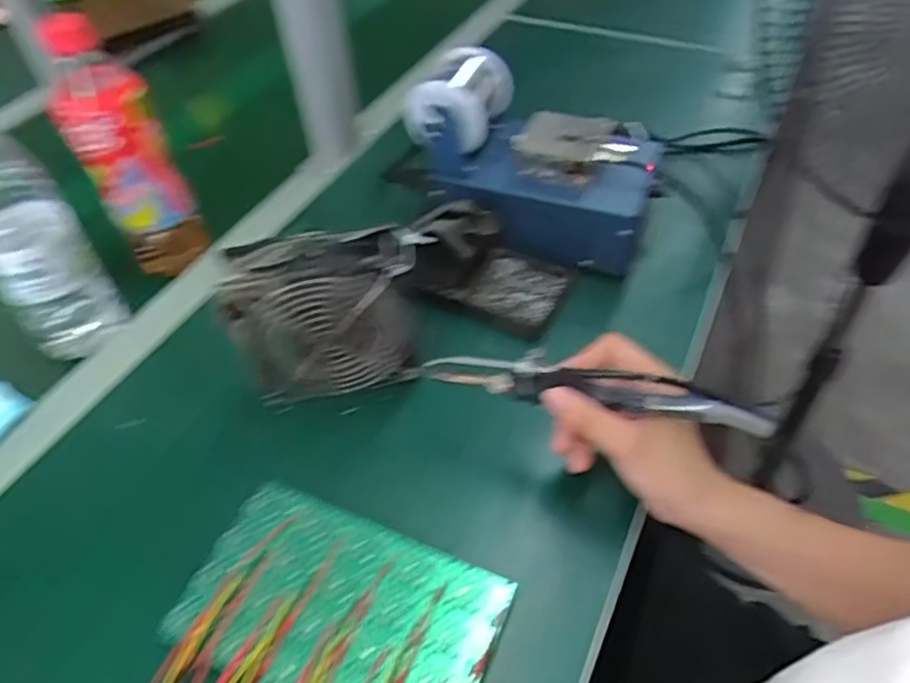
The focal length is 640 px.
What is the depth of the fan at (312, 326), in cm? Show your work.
Endpoints: (217, 311), (416, 313)
True span ~ 14.2 cm
Span in pixels = sqrt((416 - 217)**2 + (313 - 311)**2) = 199 px
Distance from the camera = focal length * true span / span in pixels = 640 * 14.2 / 199 = 45.7 cm
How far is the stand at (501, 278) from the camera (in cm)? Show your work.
Endpoints: (407, 225), (557, 309)
True span ~ 14.1 cm
Span in pixels = sqrt((557 - 407)**2 + (309 - 225)**2) = 172 px
Distance from the camera = focal length * true span / span in pixels = 640 * 14.1 / 172 = 52.5 cm
